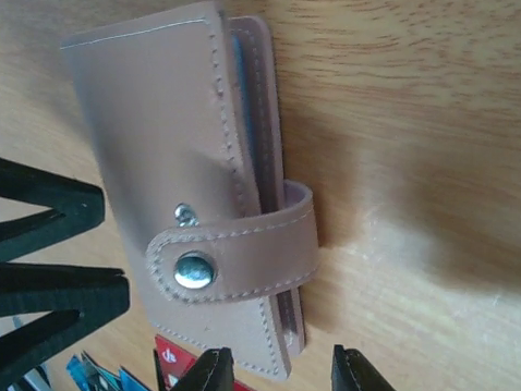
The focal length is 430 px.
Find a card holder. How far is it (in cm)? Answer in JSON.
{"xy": [218, 232], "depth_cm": 9.8}
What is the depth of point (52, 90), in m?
0.180
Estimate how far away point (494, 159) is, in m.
0.082
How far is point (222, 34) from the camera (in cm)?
9.0
